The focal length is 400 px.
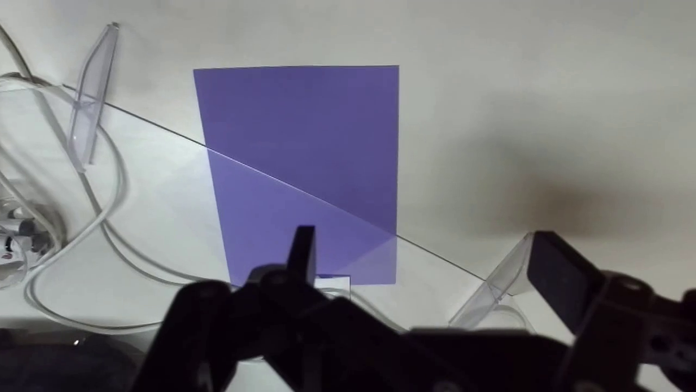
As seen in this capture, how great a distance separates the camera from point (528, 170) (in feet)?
1.816

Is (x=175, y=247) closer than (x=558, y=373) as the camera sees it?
No

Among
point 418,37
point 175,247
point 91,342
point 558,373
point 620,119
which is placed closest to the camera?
point 558,373

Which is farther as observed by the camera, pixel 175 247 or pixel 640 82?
pixel 175 247

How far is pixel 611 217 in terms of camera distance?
581mm

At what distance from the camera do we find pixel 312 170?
21.93 inches

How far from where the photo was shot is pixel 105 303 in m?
0.653

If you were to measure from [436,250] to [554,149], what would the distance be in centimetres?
21.5

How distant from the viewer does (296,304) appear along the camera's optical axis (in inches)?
4.09

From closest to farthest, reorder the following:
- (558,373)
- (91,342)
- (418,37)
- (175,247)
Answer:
(558,373)
(418,37)
(175,247)
(91,342)

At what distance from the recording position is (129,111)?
52.7 cm

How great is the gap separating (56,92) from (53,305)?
35.9 cm

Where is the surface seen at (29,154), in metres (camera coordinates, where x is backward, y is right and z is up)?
(-0.549, -0.441, 0.060)

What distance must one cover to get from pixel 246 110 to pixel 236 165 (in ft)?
0.263

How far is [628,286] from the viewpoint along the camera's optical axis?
11.5cm

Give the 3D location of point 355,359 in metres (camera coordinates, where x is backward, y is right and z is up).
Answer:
(-0.081, 0.001, -0.033)

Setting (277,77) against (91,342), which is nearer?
(277,77)

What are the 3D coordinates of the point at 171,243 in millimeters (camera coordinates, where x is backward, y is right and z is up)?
(-607, -272, -69)

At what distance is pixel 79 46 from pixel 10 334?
513 millimetres

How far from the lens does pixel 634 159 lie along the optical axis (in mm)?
546

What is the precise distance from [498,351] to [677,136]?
24.00 inches

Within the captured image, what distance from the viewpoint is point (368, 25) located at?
1.584ft

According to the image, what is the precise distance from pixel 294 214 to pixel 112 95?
0.934 ft
